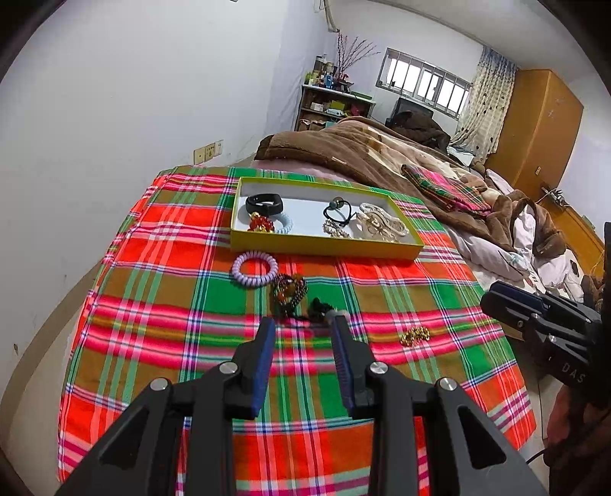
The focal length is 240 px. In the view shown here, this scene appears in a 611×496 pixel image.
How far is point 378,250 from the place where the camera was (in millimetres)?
311

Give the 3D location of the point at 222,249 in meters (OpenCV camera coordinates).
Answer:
(-0.098, -0.016, 0.280)

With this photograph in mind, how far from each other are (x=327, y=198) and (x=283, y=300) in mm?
242

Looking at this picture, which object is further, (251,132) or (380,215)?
(251,132)

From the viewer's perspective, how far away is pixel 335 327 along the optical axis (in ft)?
0.359

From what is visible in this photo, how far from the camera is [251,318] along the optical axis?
223 mm

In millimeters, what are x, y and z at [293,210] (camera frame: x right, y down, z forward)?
(-12, -84, 372)

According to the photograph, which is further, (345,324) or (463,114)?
(463,114)

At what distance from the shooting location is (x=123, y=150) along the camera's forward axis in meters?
0.615

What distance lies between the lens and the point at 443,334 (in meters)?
0.248

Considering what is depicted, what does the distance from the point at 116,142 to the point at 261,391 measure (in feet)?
3.097

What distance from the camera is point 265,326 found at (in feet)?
0.359

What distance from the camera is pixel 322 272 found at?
0.284m

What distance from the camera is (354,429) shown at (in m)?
0.156

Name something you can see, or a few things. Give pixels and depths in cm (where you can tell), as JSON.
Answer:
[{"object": "plaid cloth", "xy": [382, 298], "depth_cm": 27.2}, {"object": "black band", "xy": [265, 204]}]

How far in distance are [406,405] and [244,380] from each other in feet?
0.180

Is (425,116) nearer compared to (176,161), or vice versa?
(176,161)

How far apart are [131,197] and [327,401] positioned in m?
1.012
